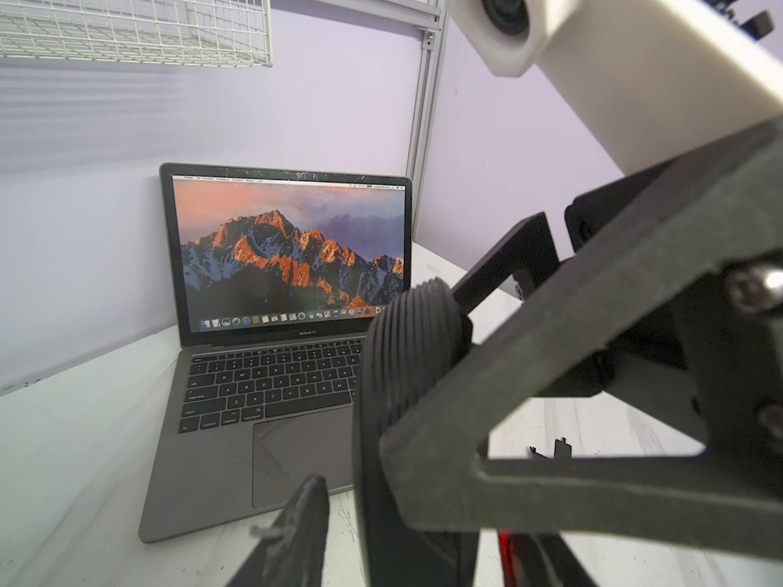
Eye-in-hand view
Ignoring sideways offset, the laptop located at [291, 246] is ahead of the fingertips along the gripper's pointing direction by 38 centimetres.
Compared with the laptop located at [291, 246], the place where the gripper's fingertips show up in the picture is lower.
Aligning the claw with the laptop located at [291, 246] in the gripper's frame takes 16 centimetres to the left and 7 centimetres down.
